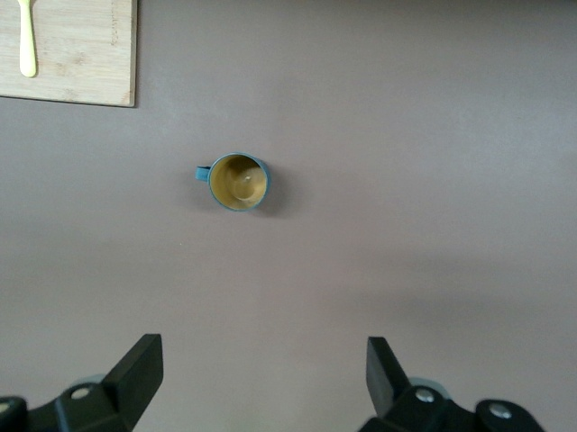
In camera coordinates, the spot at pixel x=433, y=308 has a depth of 23.7 inches.
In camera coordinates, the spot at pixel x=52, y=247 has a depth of 23.9 inches.
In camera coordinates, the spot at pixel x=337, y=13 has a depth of 21.0 inches.
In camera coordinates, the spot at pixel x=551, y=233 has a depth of 22.7 inches.
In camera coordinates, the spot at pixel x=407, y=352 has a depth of 24.3 inches.
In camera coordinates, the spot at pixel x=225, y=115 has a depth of 22.2 inches.
